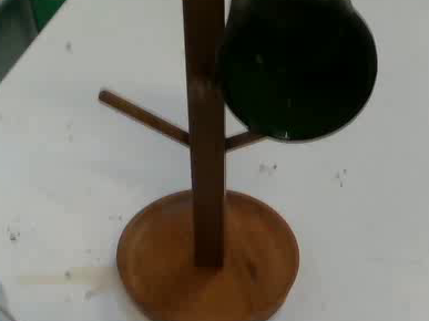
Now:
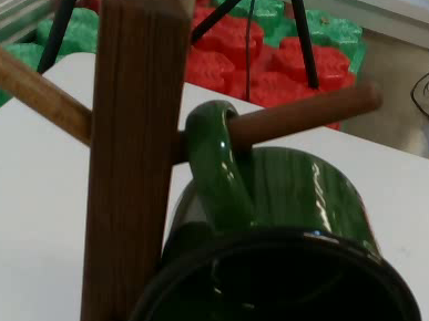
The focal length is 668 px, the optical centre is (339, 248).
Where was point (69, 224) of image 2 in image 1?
[152, 63]
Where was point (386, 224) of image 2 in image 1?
[403, 40]
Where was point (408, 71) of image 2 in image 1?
out of view
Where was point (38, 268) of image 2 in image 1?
[138, 96]
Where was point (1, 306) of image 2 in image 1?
[119, 123]
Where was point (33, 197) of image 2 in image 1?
[122, 46]
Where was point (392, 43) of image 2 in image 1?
out of view
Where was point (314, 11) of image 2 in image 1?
out of view
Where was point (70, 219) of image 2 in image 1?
[152, 60]
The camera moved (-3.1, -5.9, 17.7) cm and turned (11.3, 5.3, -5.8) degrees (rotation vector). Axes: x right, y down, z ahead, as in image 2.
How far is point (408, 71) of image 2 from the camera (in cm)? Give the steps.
Same point in image 1: out of view, so can't triangulate
Depth by eye ~ 256.5 cm
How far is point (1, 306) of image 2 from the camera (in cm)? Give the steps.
Same point in image 1: (119, 123)
Lens distortion: too large to triangulate
Depth by eye ~ 48.7 cm
